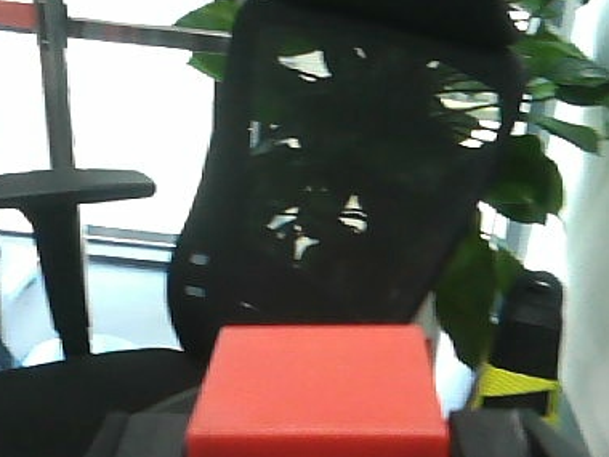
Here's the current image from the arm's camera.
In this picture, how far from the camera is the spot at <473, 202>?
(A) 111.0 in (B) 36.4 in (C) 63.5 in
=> (B)
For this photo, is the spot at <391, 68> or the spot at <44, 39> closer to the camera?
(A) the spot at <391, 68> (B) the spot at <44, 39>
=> (A)
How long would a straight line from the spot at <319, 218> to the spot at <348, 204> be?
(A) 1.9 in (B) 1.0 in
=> (A)
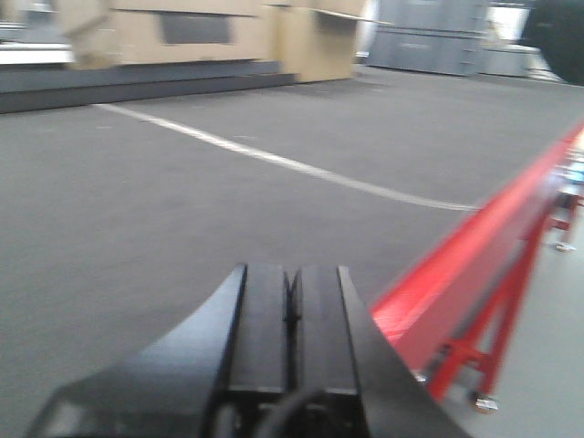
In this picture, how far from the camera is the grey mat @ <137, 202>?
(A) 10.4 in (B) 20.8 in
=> (B)
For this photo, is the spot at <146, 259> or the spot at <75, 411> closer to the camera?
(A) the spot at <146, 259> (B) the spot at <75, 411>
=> (B)
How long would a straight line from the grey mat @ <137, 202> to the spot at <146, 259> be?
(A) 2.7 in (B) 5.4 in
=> (B)
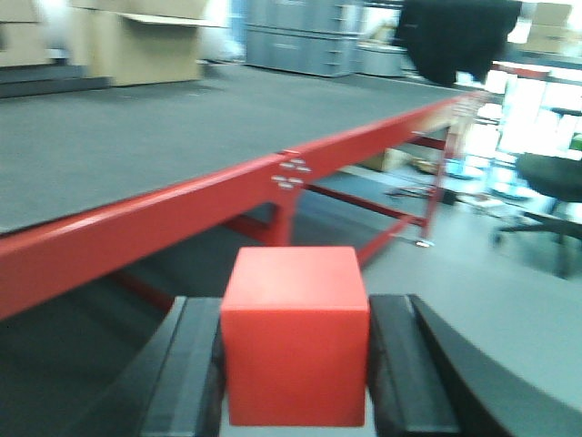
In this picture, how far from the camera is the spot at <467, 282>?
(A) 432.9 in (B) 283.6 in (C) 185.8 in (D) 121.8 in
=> (D)
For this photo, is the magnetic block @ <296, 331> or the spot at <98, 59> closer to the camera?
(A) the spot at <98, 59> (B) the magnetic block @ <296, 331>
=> (B)
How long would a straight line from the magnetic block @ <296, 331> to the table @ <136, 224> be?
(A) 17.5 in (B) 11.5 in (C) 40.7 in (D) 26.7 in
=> (D)
